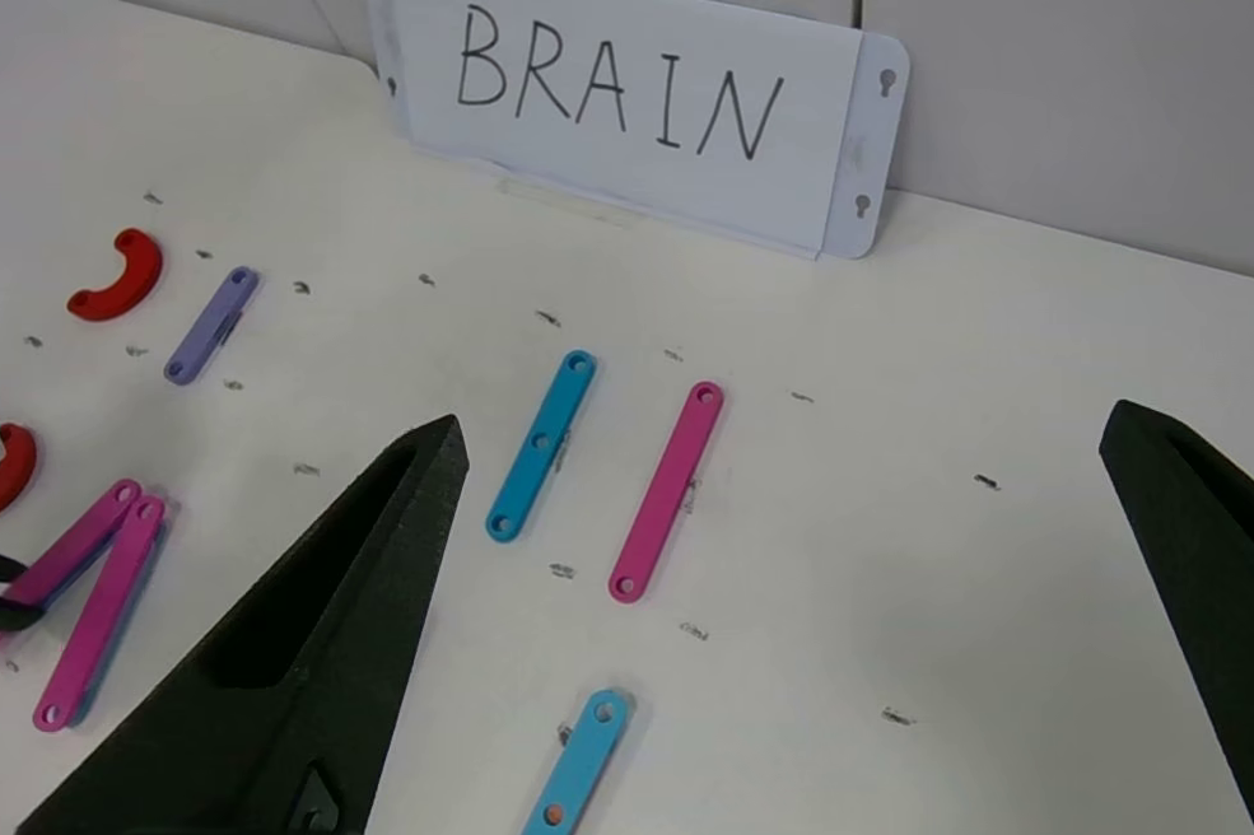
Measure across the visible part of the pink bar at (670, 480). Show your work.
True size ≈ 13.0 cm
Endpoints: (620, 601), (712, 382)
Size in the image = sqrt((712 - 620)^2 + (601 - 382)^2) = 238 px
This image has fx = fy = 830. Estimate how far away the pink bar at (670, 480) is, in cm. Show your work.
Distance from the camera = focal length * true size / size in the image = 830 * 13.0 / 238 = 45.3 cm
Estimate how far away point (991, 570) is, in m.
0.405
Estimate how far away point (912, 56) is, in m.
0.418
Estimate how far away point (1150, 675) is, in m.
0.377
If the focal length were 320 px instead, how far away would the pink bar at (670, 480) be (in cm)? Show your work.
Distance from the camera = focal length * true size / size in the image = 320 * 13.0 / 238 = 17.5 cm
